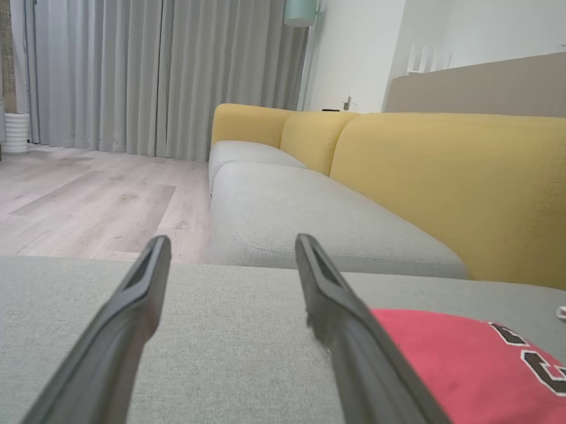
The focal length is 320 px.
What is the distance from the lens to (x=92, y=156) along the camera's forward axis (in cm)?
286.3

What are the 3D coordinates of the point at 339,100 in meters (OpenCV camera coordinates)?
(0.408, -0.833, 2.487)

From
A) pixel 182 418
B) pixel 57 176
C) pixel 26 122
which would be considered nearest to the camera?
pixel 182 418

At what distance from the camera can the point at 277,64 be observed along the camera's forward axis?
343.7 centimetres

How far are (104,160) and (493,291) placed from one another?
311.4cm

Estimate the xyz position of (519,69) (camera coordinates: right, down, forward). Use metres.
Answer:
(0.756, -0.461, 1.133)

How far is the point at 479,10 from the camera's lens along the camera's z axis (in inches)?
64.71

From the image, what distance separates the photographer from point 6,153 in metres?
2.414

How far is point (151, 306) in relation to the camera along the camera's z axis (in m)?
0.076

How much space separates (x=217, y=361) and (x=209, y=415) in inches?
2.07

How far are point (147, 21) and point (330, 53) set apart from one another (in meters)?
1.864

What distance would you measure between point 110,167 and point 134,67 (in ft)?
4.161

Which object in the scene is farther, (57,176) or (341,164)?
(57,176)

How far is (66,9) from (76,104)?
0.903 metres

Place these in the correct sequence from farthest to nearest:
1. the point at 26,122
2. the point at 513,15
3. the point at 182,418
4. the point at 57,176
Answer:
the point at 26,122
the point at 57,176
the point at 513,15
the point at 182,418

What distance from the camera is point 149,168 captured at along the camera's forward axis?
2722 mm

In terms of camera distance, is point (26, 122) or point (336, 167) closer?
point (336, 167)

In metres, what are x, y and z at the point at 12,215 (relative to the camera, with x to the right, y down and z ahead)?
(-1.279, 0.014, 1.312)

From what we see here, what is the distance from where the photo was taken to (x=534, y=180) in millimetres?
724

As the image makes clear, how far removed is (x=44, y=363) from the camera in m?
0.225

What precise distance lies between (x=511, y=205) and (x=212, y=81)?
10.435 ft

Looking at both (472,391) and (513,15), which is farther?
(513,15)

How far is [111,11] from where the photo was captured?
293.0 centimetres
